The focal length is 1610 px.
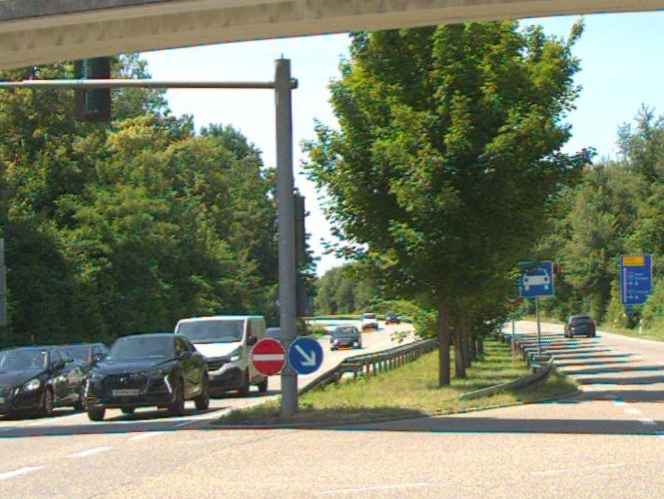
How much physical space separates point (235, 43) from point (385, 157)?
8047 mm

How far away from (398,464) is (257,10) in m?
8.80

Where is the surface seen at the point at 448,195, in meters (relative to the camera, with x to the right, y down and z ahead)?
(2.29, -1.00, 31.48)

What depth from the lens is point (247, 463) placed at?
60.1 feet

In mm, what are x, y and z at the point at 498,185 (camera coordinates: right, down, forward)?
(3402, -1241, 32781)

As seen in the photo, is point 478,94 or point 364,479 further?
point 478,94

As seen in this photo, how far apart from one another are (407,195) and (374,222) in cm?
235

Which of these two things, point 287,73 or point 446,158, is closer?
point 287,73

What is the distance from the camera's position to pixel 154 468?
1787 cm

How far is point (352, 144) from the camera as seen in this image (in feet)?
110

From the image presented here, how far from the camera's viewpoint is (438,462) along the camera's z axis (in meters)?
18.1

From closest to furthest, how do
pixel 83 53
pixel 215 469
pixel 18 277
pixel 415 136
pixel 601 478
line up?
pixel 601 478 → pixel 215 469 → pixel 83 53 → pixel 415 136 → pixel 18 277

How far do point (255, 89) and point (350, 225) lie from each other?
320 inches

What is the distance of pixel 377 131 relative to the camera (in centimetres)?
3367

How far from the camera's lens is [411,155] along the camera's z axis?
3473cm

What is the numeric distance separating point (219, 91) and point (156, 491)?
41.6 feet

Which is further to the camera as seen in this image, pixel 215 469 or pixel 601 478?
pixel 215 469

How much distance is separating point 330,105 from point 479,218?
382 cm

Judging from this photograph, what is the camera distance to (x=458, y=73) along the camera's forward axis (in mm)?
33682

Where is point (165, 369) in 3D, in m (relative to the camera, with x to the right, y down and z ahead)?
(-3.12, 2.14, 30.20)

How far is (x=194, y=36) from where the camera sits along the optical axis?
24.7 meters

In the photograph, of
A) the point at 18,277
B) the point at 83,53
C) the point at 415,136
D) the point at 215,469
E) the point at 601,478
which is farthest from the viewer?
the point at 18,277

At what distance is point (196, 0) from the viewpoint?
23.6m
